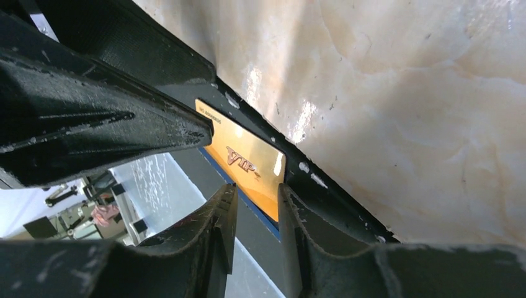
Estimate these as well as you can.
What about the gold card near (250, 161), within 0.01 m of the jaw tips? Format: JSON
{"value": false}

